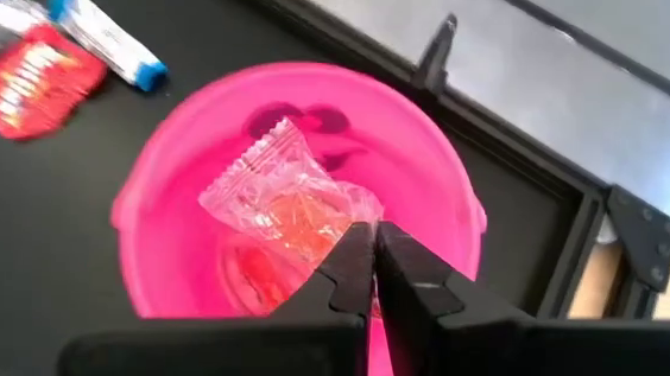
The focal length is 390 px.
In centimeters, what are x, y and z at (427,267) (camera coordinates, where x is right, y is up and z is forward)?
(1.8, -1.6, 7.6)

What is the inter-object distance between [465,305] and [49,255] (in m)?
0.28

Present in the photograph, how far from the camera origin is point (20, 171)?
0.854 feet

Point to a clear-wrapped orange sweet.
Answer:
(290, 199)

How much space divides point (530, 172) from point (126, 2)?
358mm

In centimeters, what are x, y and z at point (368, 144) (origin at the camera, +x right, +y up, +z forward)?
(1.9, 2.4, 21.2)

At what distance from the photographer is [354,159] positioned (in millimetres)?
225

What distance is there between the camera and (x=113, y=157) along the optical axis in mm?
272

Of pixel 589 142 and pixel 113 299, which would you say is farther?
pixel 589 142

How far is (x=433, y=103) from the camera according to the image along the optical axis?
31.1 cm

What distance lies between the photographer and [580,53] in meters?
1.49

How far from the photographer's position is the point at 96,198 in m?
0.26

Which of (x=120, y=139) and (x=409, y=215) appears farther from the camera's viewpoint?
(x=120, y=139)

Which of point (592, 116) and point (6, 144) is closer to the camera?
point (6, 144)

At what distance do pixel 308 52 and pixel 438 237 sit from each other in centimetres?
21.0

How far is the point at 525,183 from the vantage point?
30.9 cm

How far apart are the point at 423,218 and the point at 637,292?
205 millimetres

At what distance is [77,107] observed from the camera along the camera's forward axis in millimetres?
280
